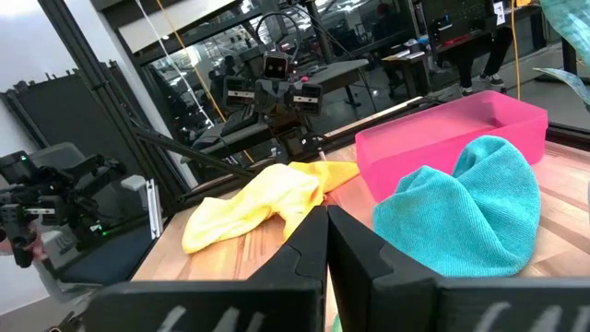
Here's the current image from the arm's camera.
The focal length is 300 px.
[INFO] required lateral move for the yellow towel at 288,189: Left
[INFO] gripper advance to level with the yellow towel at 288,189: 40.2 cm
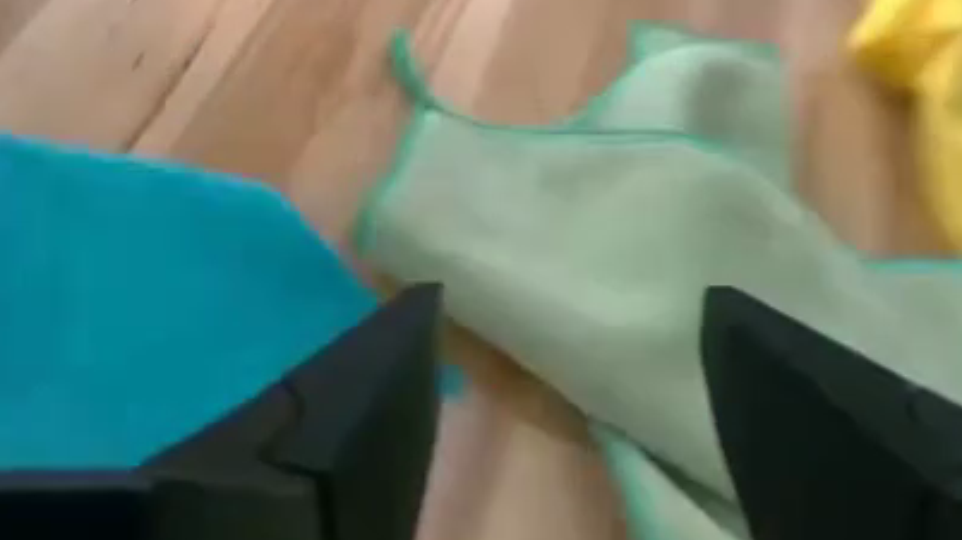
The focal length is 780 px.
[INFO] gripper advance to level with the light green towel at 576,222: 14.8 cm
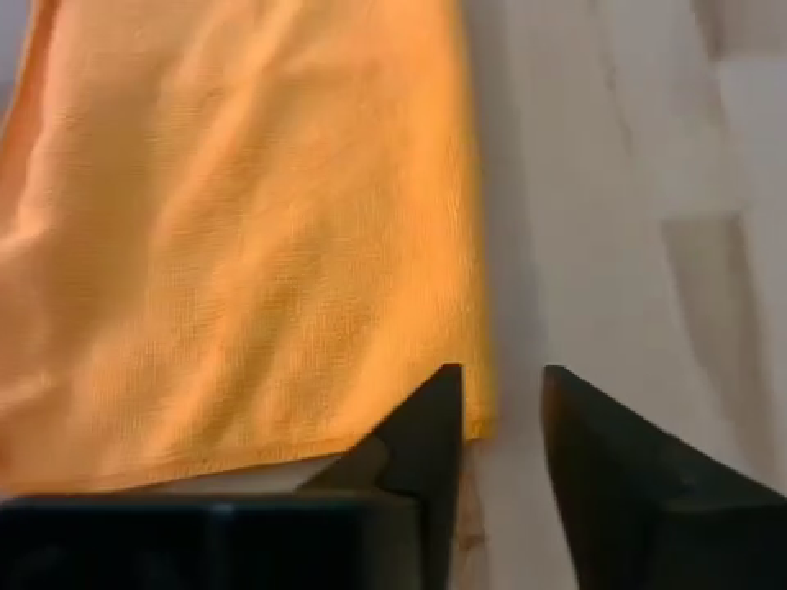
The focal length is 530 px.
[INFO] gripper advance to level with the orange towel at 213,285: 9.1 cm
